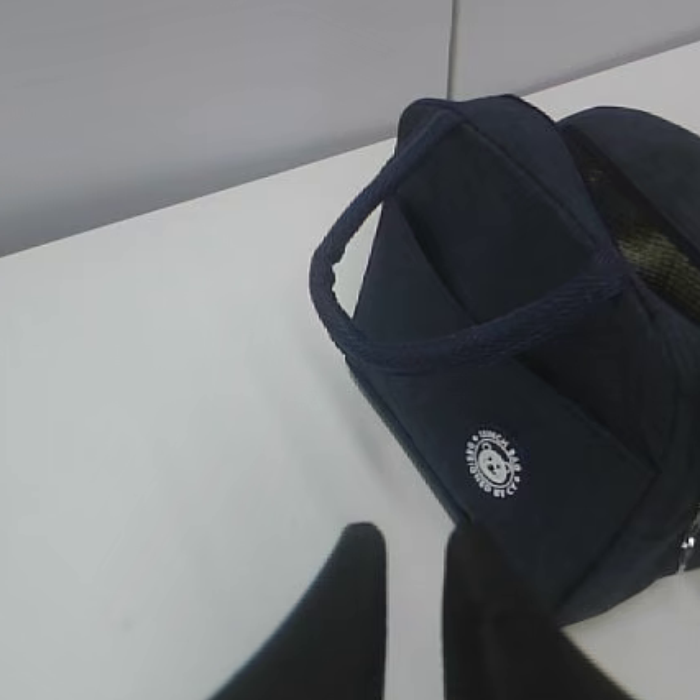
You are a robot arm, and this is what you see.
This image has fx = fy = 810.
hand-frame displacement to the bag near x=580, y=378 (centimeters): right: 7, down: 4, forward: 18
